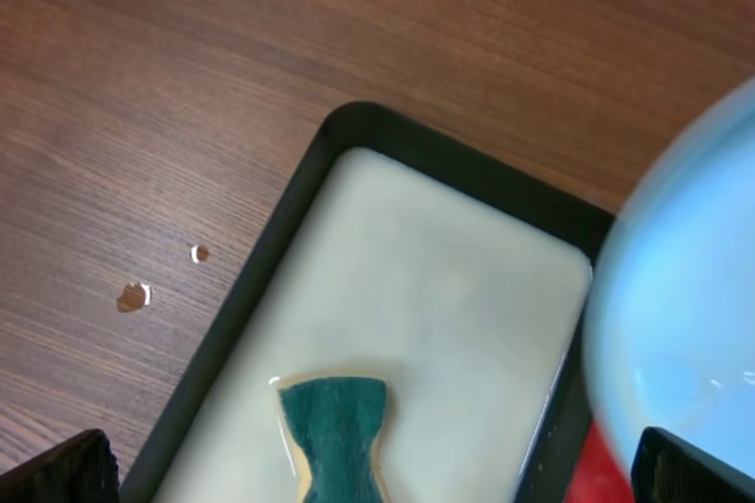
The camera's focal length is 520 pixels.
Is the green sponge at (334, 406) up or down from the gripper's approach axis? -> down
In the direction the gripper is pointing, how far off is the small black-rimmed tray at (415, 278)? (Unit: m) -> around 0.199 m
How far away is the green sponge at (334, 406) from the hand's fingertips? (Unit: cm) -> around 16.1 cm
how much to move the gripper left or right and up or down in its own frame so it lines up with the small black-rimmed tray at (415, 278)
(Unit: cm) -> right 2.3 cm / down 6.3 cm
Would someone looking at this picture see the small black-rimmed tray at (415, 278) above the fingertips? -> yes
